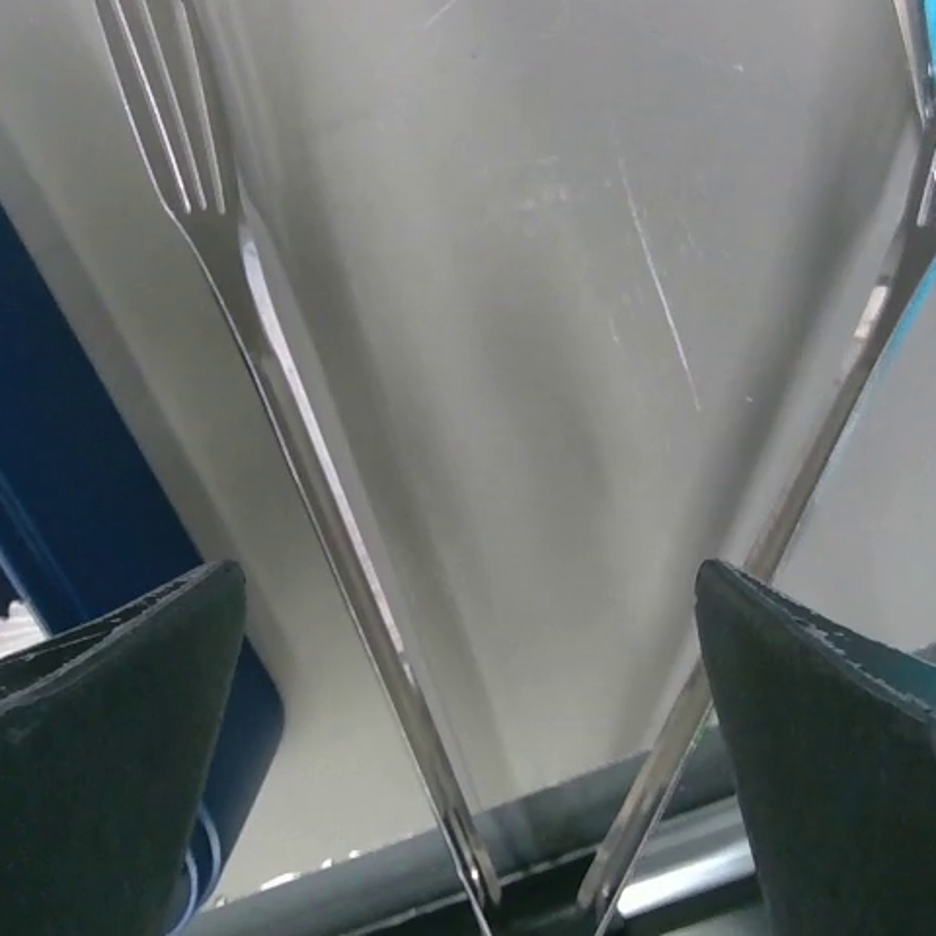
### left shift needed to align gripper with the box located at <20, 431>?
yes

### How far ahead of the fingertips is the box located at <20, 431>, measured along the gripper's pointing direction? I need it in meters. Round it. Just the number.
0.02

